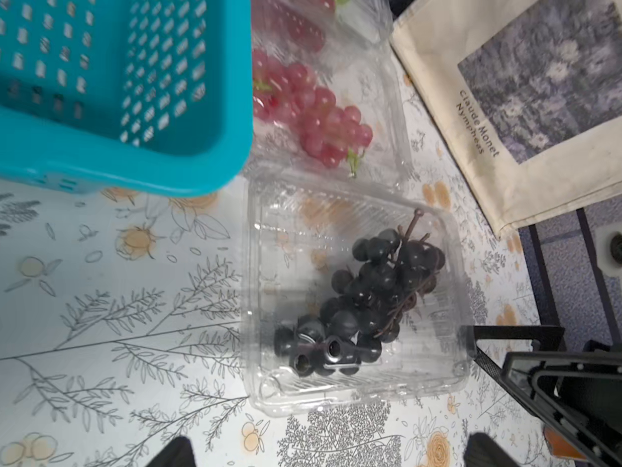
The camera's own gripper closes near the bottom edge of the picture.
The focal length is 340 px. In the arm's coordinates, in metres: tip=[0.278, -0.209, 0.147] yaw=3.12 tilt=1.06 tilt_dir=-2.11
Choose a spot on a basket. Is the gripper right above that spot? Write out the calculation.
Basket: at (64, 73)
Where the gripper would land: (167, 429)
Gap right in the picture ≈ -0.090 m
Gap up in the picture ≈ 0.173 m
Picture right, in the arm's axes = (cos(yaw), sin(yaw)) = (cos(3.12), sin(3.12)) = (-1.000, 0.022)
Picture up, in the arm's axes = (-sin(yaw), cos(yaw)) = (-0.022, -1.000)
Move = gap right × picture right + gap up × picture up = -0.090 × (-1.000, 0.022) + 0.173 × (-0.022, -1.000) = (0.086, -0.175) m
Target = tip + move = (0.278, -0.209) + (0.086, -0.175) = (0.364, -0.384) m
Distance to move = √(0.086² + (-0.175)²) = 0.195 m
Lined up (within 0.02 m)? 0.195 ≥ 0.02, so no
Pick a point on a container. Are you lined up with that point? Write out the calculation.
Container: at (308, 215)
Where the gripper would land: (167, 429)
Gap right in the picture ≈ 0.090 m
Gap up in the picture ≈ 0.153 m
Picture right, in the arm's axes = (cos(yaw), sin(yaw)) = (cos(3.12), sin(3.12)) = (-1.000, 0.022)
Picture up, in the arm's axes = (-sin(yaw), cos(yaw)) = (-0.022, -1.000)
Move = gap right × picture right + gap up × picture up = 0.090 × (-1.000, 0.022) + 0.153 × (-0.022, -1.000) = (-0.093, -0.151) m
Target = tip + move = (0.278, -0.209) + (-0.093, -0.151) = (0.185, -0.360) m
Distance to move = √((-0.093)² + (-0.151)²) = 0.177 m
Lined up (within 0.02 m)? 0.177 ≥ 0.02, so no
